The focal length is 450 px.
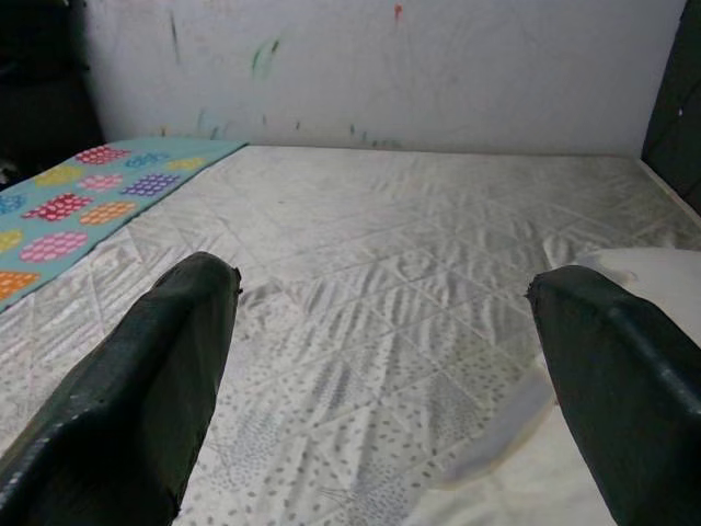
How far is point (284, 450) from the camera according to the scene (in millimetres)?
493

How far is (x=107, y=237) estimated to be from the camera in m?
0.97

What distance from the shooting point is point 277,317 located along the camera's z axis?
69.8 centimetres

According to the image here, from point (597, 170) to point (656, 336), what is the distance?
1.26 metres

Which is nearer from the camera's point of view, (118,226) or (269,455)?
(269,455)

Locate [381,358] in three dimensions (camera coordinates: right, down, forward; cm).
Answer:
(4.0, 13.6, 61.2)

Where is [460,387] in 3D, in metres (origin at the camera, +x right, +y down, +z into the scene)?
(0.136, 0.162, 0.564)

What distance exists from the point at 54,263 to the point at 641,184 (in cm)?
130.6

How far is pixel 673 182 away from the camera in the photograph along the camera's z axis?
103.5cm

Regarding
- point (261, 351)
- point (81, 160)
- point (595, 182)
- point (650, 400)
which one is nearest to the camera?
point (650, 400)

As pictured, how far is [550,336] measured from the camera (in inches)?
3.82

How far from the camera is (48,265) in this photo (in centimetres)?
87.3

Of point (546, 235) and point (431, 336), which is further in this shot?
point (546, 235)

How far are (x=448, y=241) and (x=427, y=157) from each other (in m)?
0.50

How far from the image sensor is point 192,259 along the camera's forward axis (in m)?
0.09

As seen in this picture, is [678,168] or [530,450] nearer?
[530,450]

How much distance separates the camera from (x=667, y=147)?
1075 millimetres

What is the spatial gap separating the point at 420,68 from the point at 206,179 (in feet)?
2.22

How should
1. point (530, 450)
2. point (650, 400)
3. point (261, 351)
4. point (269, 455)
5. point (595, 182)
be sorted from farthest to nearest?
point (595, 182)
point (261, 351)
point (269, 455)
point (530, 450)
point (650, 400)

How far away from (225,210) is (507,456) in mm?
852

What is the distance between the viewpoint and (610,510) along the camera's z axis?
0.08 m

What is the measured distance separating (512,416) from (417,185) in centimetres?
81.0

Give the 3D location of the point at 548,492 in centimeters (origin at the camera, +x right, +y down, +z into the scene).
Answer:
(13.8, 16.5, 31.7)
